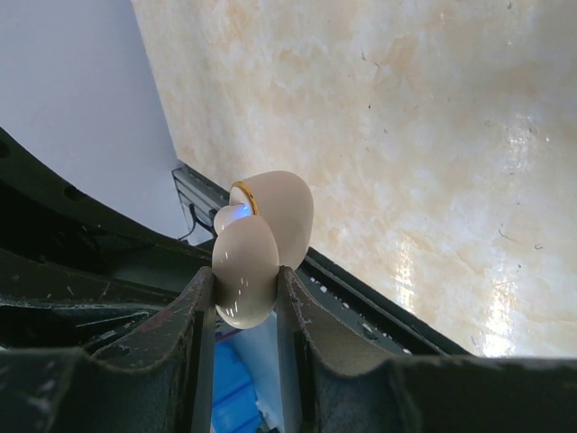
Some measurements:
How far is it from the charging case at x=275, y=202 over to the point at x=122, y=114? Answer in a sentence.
A straight line from the charging case at x=275, y=202 to the point at x=122, y=114 would be 663 millimetres long.
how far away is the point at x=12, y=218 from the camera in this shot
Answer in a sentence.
The estimated depth of the point at x=12, y=218 from the camera is 153 millimetres.
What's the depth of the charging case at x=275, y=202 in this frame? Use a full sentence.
The distance from the camera to the charging case at x=275, y=202 comes out to 141 millimetres.
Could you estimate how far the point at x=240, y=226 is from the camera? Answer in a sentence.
The distance from the camera to the point at x=240, y=226 is 126 millimetres.
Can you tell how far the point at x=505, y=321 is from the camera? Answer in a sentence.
The camera sees the point at x=505, y=321 at a depth of 221 millimetres.
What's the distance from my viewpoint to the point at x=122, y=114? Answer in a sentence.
Seen from the camera, the point at x=122, y=114 lies at a depth of 700 millimetres.
